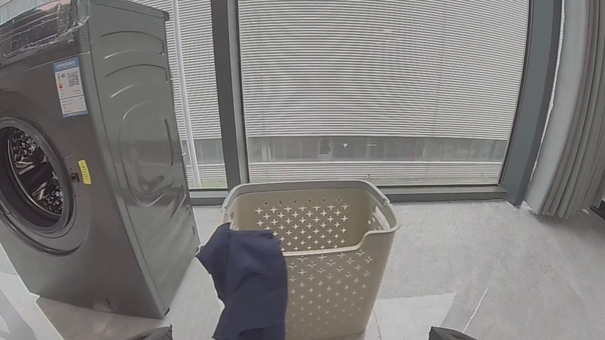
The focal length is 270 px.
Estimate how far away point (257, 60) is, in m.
1.12
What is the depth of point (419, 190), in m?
1.36
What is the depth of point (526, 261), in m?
0.87
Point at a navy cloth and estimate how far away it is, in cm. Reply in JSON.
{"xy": [245, 264], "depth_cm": 47.5}
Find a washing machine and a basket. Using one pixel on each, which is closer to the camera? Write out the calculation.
Washing machine: at (61, 97), depth: about 42.3 cm
Basket: at (333, 230), depth: about 79.1 cm
Compare the depths: 42.3 < 79.1
Closer to the camera: washing machine
